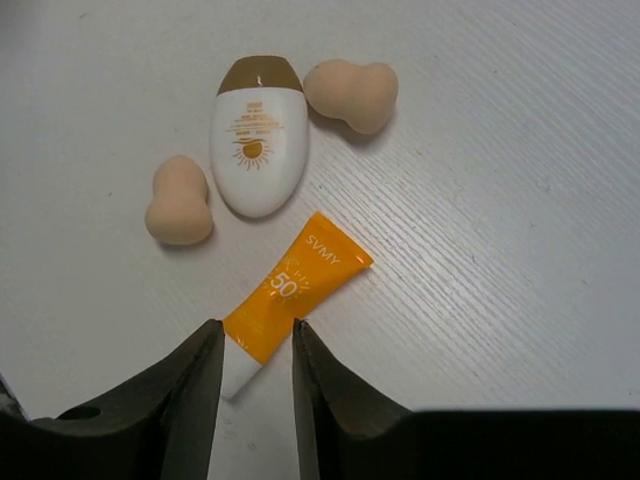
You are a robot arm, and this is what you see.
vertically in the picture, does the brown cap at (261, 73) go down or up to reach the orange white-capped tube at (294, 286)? down
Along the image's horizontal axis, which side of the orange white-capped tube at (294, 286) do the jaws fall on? left
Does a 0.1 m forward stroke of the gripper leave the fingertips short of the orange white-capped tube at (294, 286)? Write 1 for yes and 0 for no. 0
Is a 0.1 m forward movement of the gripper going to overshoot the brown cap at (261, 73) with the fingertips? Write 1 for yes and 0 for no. 0
